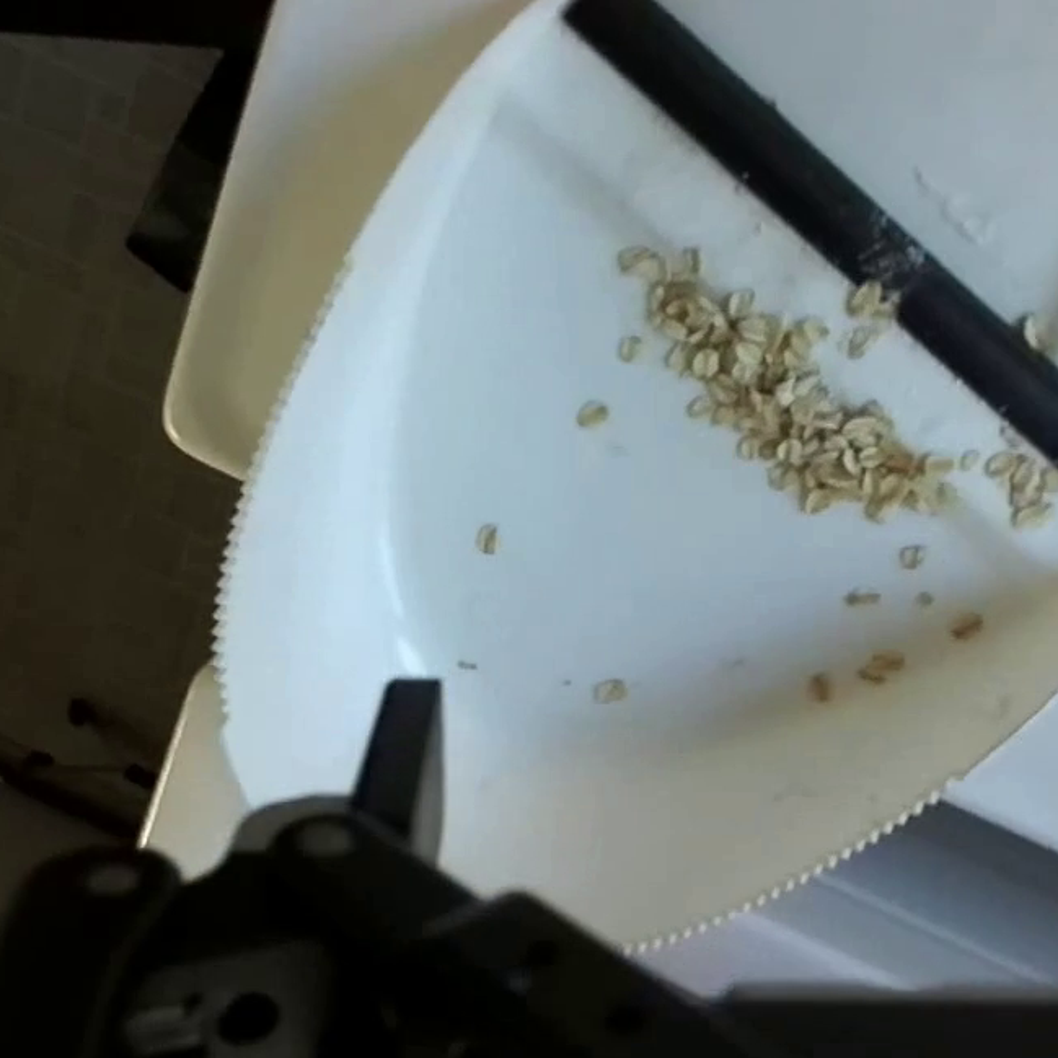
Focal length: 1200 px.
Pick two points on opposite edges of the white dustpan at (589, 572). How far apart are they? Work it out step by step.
Physical size ≈ 18.7 cm
Edge pixels: (316, 324), (877, 834)
Size in pixels = sqrt((877 - 316)^2 + (834 - 324)^2) = 758 px
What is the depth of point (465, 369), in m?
0.330
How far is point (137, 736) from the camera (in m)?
1.588
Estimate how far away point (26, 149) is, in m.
1.314
